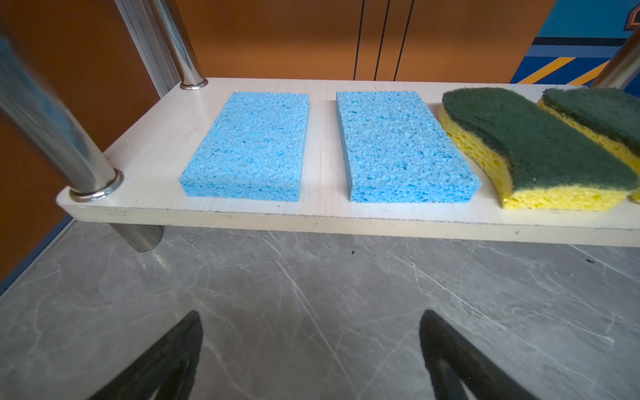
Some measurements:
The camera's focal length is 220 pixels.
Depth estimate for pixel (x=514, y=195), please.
The depth is 13.0 centimeters.
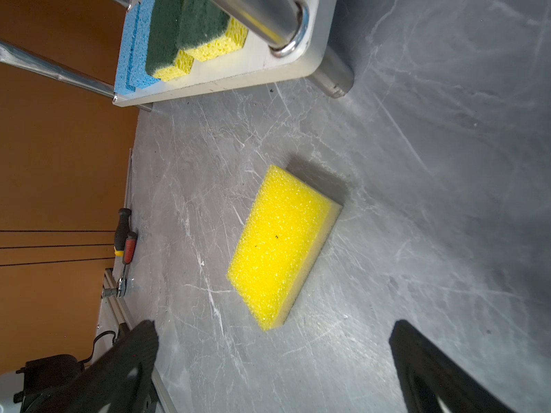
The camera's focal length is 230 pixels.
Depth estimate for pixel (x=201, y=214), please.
The depth is 31.6 centimeters.
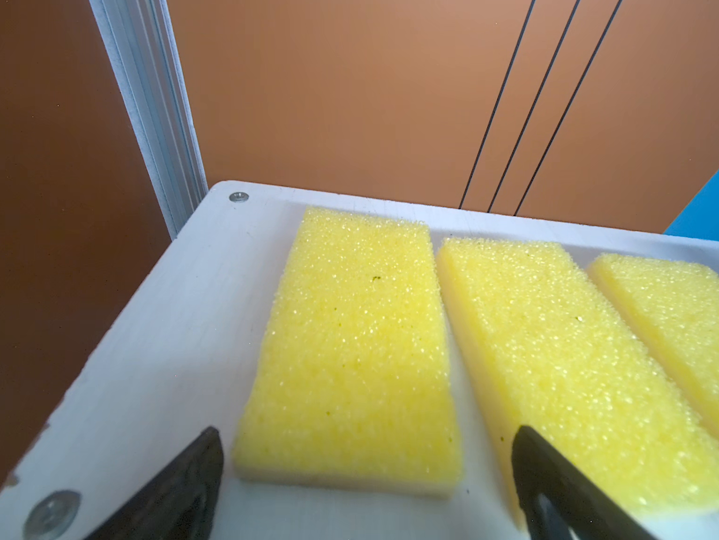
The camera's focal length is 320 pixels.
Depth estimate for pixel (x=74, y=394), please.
The depth is 11.4 centimeters.
